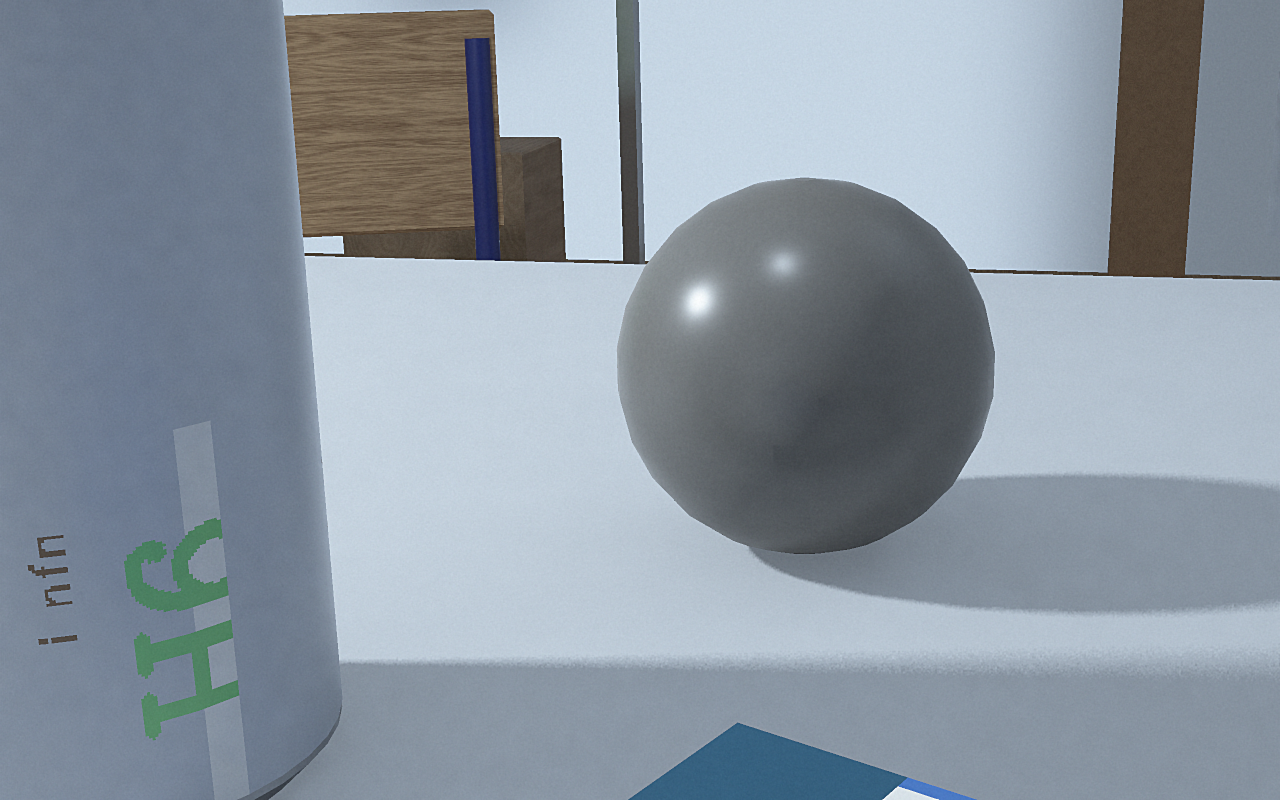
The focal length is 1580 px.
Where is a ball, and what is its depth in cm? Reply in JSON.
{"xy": [805, 365], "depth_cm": 21.1}
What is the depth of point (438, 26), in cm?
174.1
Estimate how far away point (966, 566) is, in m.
0.236
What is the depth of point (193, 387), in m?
0.154
